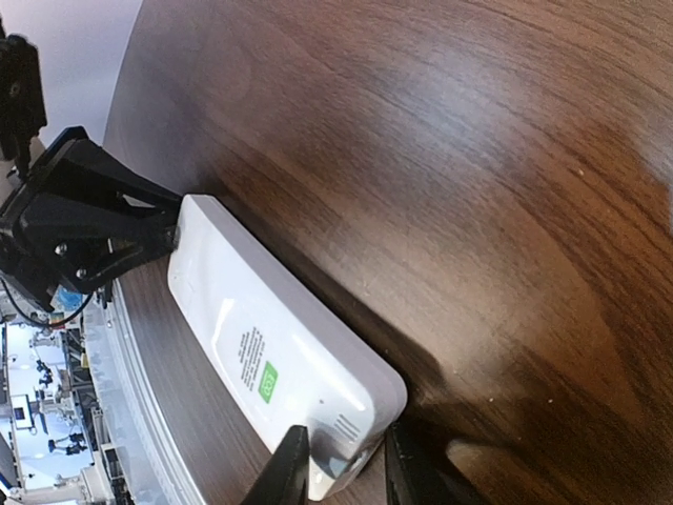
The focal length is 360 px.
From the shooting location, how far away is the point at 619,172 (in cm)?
5.6

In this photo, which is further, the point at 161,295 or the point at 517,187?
the point at 161,295

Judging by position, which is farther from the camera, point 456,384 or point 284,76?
point 284,76

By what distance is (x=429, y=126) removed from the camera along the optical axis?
0.09m

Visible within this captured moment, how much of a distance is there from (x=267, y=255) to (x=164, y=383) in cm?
19.4

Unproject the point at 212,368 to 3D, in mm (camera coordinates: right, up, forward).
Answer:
(-70, -64, 178)

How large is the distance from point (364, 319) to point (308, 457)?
1.73 inches

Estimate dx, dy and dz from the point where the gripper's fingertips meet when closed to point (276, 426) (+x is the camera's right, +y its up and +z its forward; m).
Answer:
(-0.023, -0.003, 0.013)

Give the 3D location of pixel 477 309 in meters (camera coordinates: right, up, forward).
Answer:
(0.032, -0.014, 0.079)

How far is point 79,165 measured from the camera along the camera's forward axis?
150 mm

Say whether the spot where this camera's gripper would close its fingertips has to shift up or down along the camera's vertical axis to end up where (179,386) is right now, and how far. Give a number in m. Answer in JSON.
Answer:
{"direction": "down", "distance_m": 0.041}

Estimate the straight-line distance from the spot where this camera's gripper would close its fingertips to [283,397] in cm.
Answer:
2.4

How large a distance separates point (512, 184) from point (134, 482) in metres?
0.70

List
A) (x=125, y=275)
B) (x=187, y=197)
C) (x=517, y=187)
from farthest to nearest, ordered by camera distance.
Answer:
1. (x=125, y=275)
2. (x=187, y=197)
3. (x=517, y=187)

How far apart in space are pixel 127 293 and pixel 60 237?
0.684 ft

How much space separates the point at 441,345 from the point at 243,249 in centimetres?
7.6

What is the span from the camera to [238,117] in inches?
6.03

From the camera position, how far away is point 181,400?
0.22m

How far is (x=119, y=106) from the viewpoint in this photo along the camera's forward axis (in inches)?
15.17

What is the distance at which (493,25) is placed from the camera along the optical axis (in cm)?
7.2

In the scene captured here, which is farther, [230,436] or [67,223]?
[230,436]

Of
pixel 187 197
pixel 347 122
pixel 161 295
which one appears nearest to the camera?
pixel 347 122

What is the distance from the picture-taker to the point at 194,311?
14.9cm

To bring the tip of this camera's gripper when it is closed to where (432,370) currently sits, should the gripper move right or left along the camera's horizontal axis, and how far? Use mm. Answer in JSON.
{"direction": "right", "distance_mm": 22}

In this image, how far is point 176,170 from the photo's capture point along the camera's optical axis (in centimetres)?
20.9

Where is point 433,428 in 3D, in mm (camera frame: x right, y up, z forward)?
(25, -49, 87)
